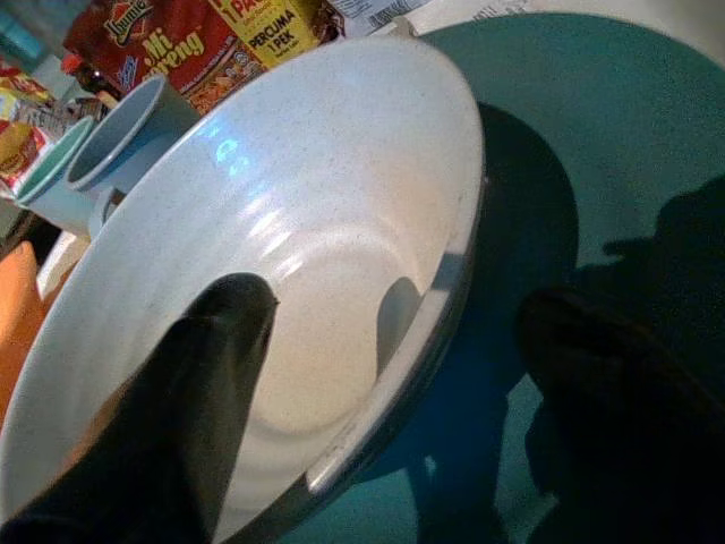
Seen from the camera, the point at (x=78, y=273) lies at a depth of 17 cm.
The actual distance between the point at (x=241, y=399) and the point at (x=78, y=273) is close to 12 cm.
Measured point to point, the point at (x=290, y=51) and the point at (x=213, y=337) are 29 cm apart.
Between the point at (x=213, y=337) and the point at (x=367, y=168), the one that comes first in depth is the point at (x=213, y=337).
